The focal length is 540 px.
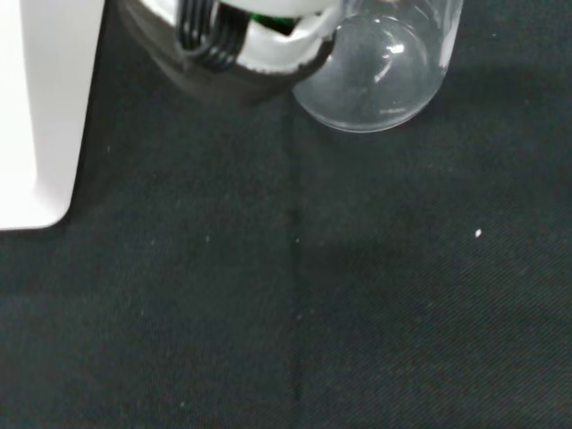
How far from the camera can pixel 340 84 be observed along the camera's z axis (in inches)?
6.48

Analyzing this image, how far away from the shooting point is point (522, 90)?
0.548 ft

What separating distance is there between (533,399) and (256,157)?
97 mm

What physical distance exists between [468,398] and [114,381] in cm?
8.6

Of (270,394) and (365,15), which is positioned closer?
(270,394)

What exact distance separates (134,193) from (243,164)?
0.109ft

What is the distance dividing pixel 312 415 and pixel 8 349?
0.080m

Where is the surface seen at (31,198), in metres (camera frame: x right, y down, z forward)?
(-0.066, -0.004, 0.141)

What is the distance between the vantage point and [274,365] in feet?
0.449

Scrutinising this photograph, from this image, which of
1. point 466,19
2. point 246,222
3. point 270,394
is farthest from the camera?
point 466,19

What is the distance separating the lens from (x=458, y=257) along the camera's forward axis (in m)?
0.146

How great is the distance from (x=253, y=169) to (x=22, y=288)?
7.2cm

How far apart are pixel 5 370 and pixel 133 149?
0.231 ft

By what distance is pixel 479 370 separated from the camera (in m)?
0.133

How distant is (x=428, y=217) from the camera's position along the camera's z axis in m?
0.152

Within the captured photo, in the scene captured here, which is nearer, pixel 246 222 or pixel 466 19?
pixel 246 222

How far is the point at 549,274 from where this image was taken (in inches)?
5.60

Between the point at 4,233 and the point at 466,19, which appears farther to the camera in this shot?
the point at 466,19

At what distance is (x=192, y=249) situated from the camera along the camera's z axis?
152mm

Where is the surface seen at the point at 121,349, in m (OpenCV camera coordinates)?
(-0.043, 0.034, 0.142)

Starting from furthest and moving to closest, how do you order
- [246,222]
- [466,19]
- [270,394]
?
[466,19], [246,222], [270,394]

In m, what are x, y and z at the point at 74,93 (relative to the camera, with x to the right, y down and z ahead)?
(-0.060, -0.035, 0.156)

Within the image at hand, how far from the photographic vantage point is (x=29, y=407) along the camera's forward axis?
136 millimetres
